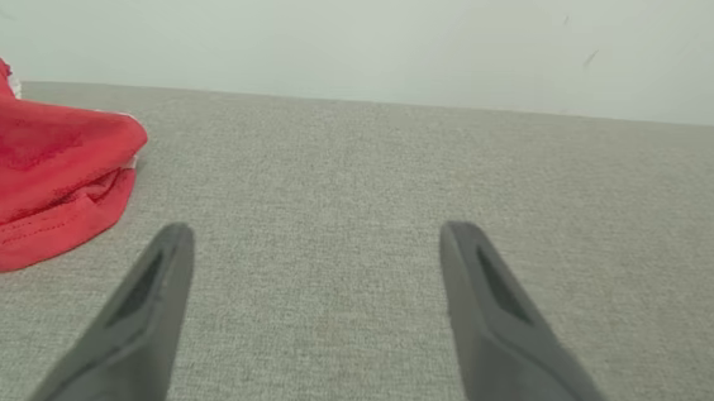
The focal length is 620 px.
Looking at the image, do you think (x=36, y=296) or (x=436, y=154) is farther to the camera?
(x=436, y=154)

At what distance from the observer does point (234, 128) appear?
393mm

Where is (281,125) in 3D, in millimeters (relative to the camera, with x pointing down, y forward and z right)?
(-49, 402, -50)

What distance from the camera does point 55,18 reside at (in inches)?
22.73

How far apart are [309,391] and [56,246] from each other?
135 mm

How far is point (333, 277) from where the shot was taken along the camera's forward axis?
266 mm

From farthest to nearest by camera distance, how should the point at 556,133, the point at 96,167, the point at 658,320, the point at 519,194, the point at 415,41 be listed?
the point at 415,41
the point at 556,133
the point at 519,194
the point at 96,167
the point at 658,320

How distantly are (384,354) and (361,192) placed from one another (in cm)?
11.3

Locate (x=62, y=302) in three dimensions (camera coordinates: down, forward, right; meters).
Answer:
(0.042, 0.240, -0.120)

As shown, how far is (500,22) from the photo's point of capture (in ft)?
1.968

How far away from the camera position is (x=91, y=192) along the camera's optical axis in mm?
290

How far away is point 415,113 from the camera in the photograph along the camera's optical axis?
447 millimetres

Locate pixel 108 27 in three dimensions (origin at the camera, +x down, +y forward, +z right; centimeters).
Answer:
(-16.9, 58.4, -24.2)

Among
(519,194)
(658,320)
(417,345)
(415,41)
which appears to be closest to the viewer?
(417,345)

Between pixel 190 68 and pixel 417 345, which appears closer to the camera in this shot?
pixel 417 345

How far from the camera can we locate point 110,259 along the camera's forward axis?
0.263 metres

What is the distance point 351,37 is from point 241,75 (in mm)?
115

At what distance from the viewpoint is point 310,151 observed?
367 mm

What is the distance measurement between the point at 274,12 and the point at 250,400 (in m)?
0.452

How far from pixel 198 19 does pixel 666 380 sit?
50.3cm

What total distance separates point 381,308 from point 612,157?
220 millimetres

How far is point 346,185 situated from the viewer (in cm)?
33.2
